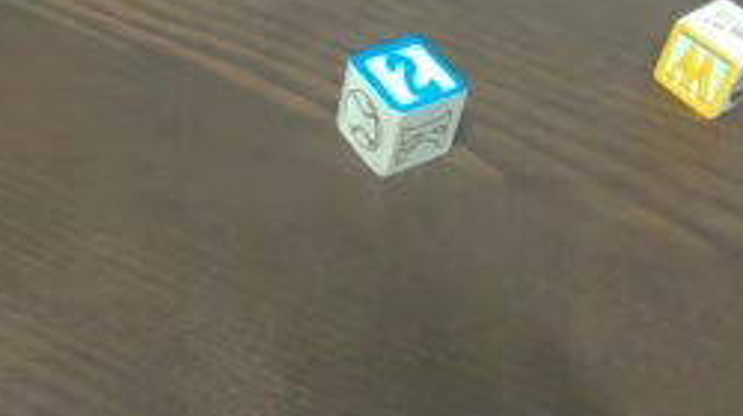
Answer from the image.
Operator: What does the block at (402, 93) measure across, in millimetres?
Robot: Around 45 millimetres across.
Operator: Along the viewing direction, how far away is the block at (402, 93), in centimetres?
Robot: I'd estimate 30.3 centimetres.
